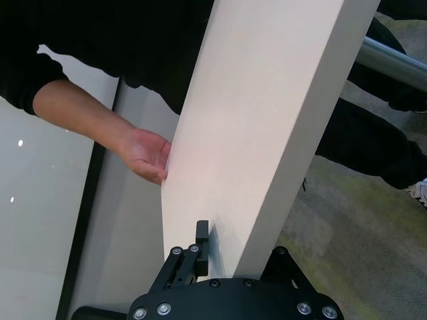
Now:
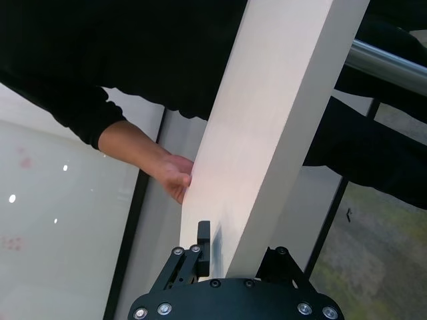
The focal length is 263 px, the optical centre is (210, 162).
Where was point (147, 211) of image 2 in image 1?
[105, 182]
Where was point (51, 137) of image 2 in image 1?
out of view
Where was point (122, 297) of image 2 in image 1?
[81, 270]
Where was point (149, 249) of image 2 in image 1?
[107, 221]
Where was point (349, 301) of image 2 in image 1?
[300, 263]
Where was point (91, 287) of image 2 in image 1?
[46, 262]
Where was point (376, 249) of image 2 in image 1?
[326, 215]
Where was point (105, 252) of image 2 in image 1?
[60, 225]
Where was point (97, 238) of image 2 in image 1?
[51, 211]
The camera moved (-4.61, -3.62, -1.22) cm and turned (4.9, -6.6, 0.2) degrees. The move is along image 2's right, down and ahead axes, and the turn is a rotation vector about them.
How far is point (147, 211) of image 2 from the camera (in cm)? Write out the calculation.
Same point in image 1: (105, 182)
Lens distortion: small
With the camera's turn undone = (105, 182) rotated by (-4.9, 6.6, -0.2) degrees = (138, 204)
Shift in x = 138 - 147 = -9 px, too small to triangulate
Depth ≈ 131.0 cm
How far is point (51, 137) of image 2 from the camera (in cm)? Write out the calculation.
Same point in image 1: out of view, so can't triangulate
Depth ≈ 116.4 cm
